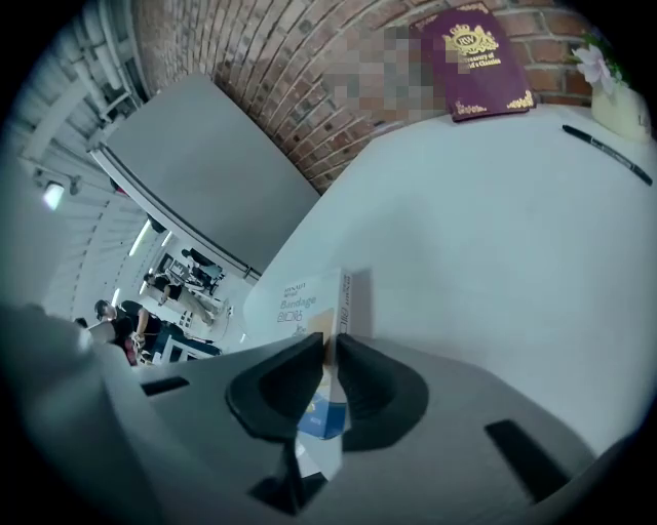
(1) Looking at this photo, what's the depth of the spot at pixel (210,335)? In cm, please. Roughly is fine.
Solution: 251 cm
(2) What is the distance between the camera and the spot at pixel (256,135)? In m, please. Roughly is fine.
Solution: 0.52 m
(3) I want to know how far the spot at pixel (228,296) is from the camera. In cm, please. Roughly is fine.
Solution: 297 cm
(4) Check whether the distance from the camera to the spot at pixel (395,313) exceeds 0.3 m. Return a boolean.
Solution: False
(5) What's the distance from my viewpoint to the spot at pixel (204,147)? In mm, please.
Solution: 415 mm
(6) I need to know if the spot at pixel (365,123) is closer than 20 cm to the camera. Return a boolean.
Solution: False
